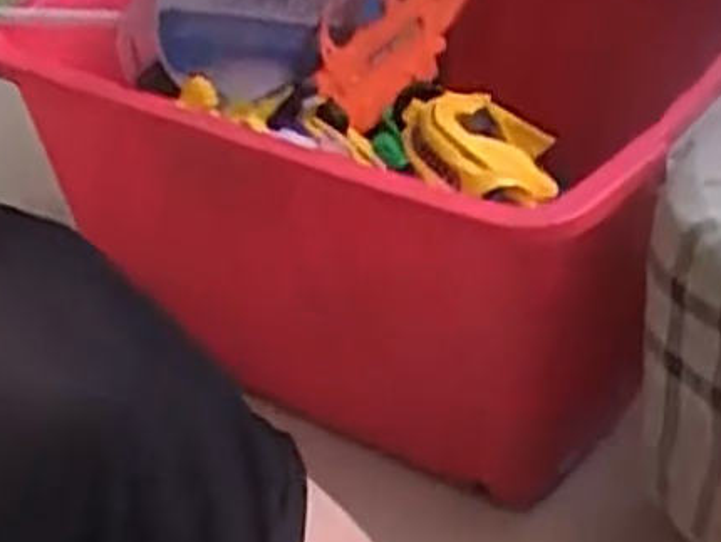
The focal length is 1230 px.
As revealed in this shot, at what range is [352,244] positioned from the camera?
71.2 centimetres

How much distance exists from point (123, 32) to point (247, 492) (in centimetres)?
55.3

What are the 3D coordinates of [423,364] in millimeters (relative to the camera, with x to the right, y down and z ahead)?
(40, 60, 780)

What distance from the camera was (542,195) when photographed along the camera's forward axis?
2.197 ft

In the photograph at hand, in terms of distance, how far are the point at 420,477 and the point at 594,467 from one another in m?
0.12

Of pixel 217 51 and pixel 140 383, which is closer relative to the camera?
pixel 140 383

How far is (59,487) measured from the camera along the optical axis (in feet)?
1.05

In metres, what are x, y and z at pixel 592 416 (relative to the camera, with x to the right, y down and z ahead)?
(0.142, 0.089, 0.749)

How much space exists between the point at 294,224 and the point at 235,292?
11.0 cm

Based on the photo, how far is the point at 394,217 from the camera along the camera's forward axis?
0.66 meters

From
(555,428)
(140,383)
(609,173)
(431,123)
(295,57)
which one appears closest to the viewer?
(140,383)

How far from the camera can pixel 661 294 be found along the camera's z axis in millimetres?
591

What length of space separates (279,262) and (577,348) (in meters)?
0.20

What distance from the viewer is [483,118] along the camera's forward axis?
2.313 feet

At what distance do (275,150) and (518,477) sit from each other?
284mm

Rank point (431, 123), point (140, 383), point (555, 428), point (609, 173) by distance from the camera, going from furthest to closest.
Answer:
point (555, 428), point (431, 123), point (609, 173), point (140, 383)

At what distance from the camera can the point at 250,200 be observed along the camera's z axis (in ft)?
2.42

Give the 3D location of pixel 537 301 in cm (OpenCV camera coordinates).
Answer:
(9.7, 1.7, 67.3)

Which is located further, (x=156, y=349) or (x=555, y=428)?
(x=555, y=428)

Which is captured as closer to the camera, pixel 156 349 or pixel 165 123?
pixel 156 349

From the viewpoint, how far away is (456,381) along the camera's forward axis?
77.6cm

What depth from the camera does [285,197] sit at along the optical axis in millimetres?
712

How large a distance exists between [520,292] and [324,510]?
260 millimetres
